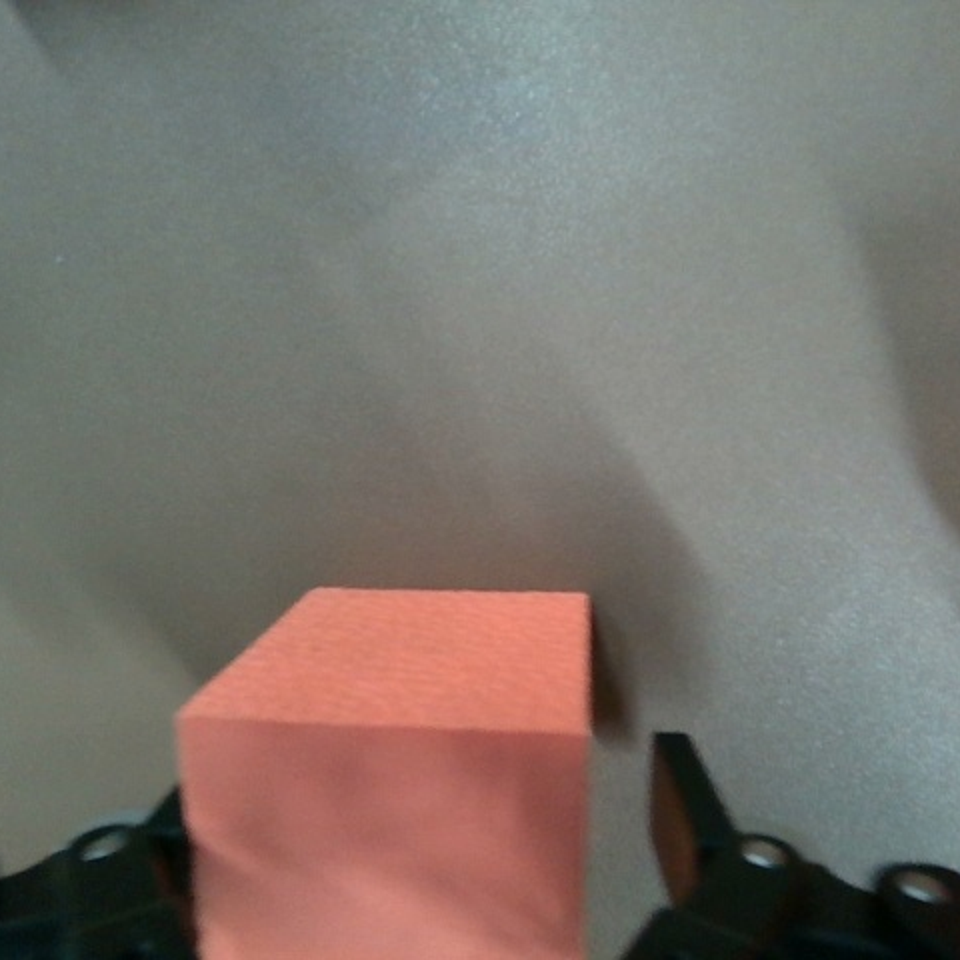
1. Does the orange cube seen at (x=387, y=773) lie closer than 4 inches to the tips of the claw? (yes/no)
Yes.
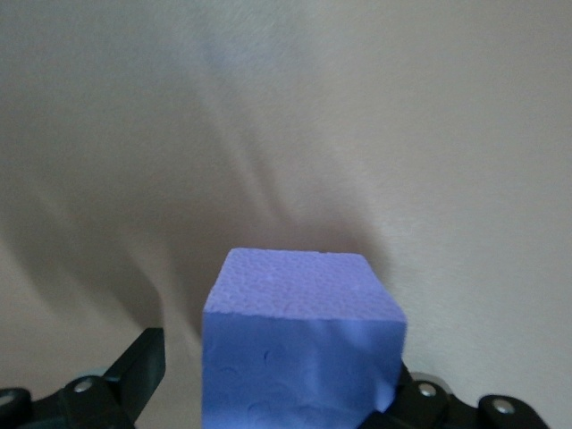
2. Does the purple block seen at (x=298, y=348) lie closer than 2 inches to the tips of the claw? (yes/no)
No.
